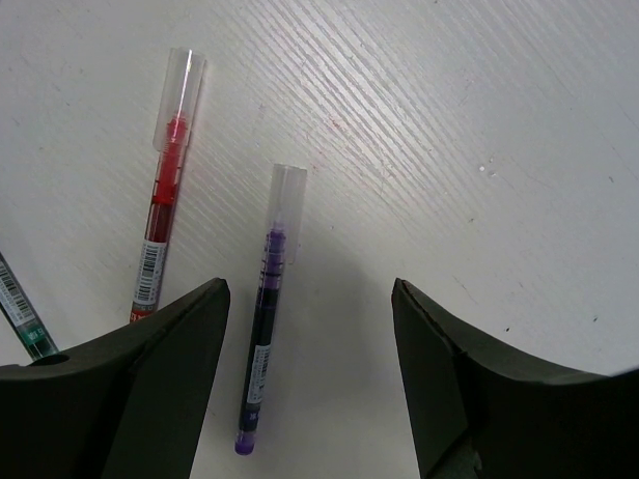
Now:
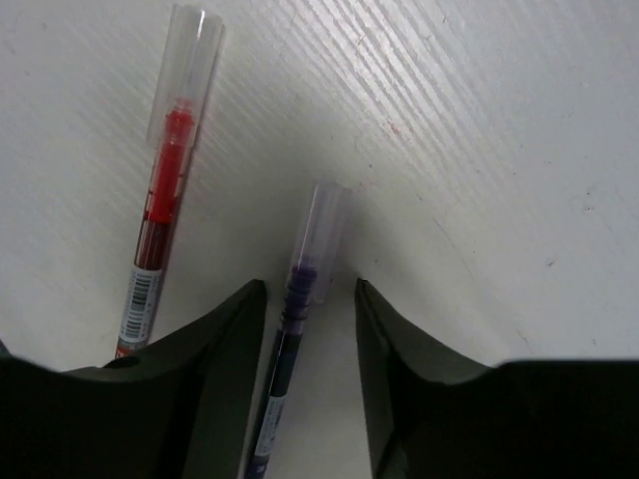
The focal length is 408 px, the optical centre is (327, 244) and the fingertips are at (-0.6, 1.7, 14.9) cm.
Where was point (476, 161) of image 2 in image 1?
[400, 142]
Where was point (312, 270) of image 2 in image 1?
[282, 233]
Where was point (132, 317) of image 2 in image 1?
[143, 282]
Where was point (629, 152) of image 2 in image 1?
[514, 128]
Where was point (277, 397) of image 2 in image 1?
[262, 346]
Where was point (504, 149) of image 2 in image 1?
[419, 132]
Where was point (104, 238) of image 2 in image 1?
[120, 223]
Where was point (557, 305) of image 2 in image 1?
[484, 254]
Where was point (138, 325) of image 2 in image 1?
[148, 289]
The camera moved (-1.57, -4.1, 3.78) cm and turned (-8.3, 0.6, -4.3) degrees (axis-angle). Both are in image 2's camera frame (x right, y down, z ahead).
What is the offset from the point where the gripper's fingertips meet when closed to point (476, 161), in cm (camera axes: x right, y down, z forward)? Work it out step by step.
Match in image 1: (400, 142)
Lens distortion: small
With the camera's turn undone = (400, 142) rotated by (8.3, -0.6, 4.3) degrees = (409, 83)
Shift in y = 83 − 161 = -78 px
Pixels from centre = 83 − 244 = -161 px
Depth = (focal length × move down − pixels from centre × move ahead) ÷ shift = (408 × (-4.1) − (-161) × 3.78) ÷ (-78) = (-1672.8 − (-608.58)) ÷ (-78) = -1064.22 ÷ (-78) = 13.6 cm
Right of the camera = (x − centre x) × depth ÷ focal length = (476 − 327) × 13.6 ÷ 408 = 5.0 cm
Down from the camera = (y − centre y) × depth ÷ focal length = (161 − 244) × 13.6 ÷ 408 = -2.8 cm
Offset = (right, down, depth) − fingertips = (5.0, -2.8, 13.6) − (-0.6, 1.7, 14.9) = (5.6, -4.5, -1.3) cm
Is that point where the fingertips would close? no
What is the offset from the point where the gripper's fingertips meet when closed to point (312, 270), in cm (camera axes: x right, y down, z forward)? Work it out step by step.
Match in image 1: (282, 233)
Lens distortion: small
With the camera's turn undone = (282, 233) rotated by (8.3, -0.6, 4.3) degrees = (280, 170)
Shift in y = 170 − 270 = -100 px
Pixels from centre = 170 − 244 = -74 px
Depth = (focal length × move down − pixels from centre × move ahead) ÷ shift = (408 × (-4.1) − (-74) × 3.78) ÷ (-100) = (-1672.8 − (-279.72)) ÷ (-100) = -1393.08 ÷ (-100) = 13.9 cm
Right of the camera = (x − centre x) × depth ÷ focal length = (312 − 327) × 13.9 ÷ 408 = -0.5 cm
Down from the camera = (y − centre y) × depth ÷ focal length = (270 − 244) × 13.9 ÷ 408 = 0.9 cm
Offset = (right, down, depth) − fingertips = (-0.5, 0.9, 13.9) − (-0.6, 1.7, 14.9) = (0.1, -0.8, -1.0) cm
Is that point where the fingertips would close? maybe
